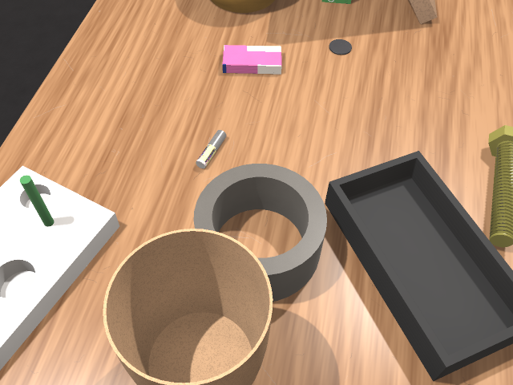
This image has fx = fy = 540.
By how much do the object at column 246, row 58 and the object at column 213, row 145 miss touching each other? 9cm
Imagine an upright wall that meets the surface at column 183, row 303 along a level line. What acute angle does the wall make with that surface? 10°
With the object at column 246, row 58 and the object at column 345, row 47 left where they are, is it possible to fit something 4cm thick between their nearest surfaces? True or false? true
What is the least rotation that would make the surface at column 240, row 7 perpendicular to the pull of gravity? 63°
